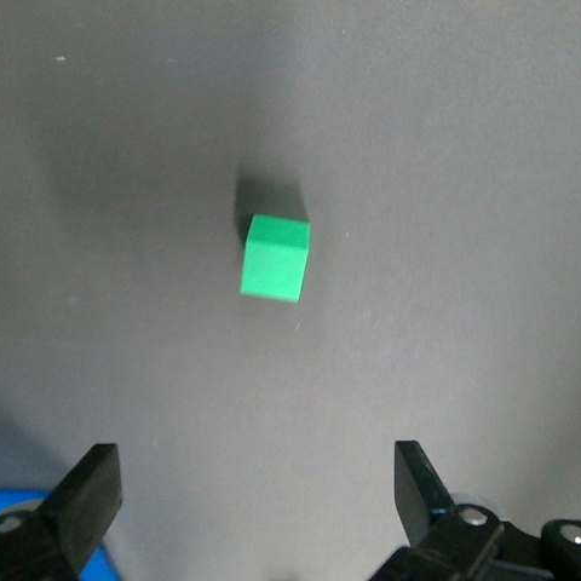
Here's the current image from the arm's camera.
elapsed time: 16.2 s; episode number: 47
<question>How far would my fingertips travel in a straight line to get to the green cube near column 275, row 257? I need it in millimetres. Number only.</question>
<answer>126</answer>
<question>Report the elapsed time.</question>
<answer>The elapsed time is 16.2 s.</answer>
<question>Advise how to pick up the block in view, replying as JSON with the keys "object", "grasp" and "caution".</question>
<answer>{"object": "green block", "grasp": "align the jaws with two opposite side faces and close them gently", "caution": "centre the block between the jaws before closing so it doesn't get pushed away"}</answer>
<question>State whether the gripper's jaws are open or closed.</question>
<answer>Open</answer>
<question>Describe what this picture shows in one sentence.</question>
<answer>A small green block sits on a plain grey surface, with the black jaws of a gripper at the bottom corners and part of something blue at the lower left.</answer>
